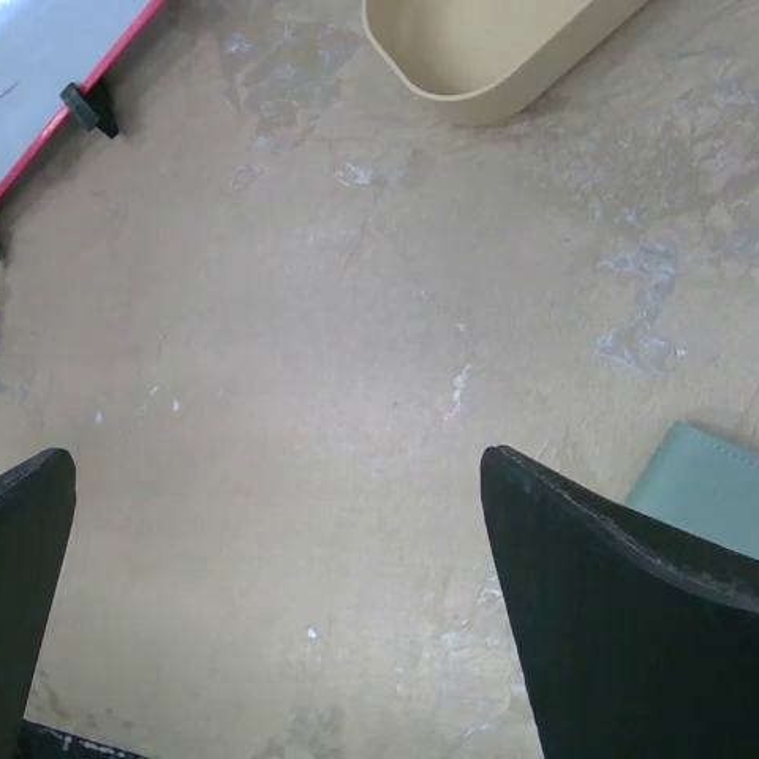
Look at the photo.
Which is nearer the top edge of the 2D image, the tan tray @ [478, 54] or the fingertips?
The tan tray @ [478, 54] is nearer the top of the 2D image than the fingertips.
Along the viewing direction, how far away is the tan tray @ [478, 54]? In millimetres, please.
About 351 mm from the camera.
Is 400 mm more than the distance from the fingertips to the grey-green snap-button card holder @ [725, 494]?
yes
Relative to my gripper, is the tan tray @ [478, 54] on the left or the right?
Looks like right.
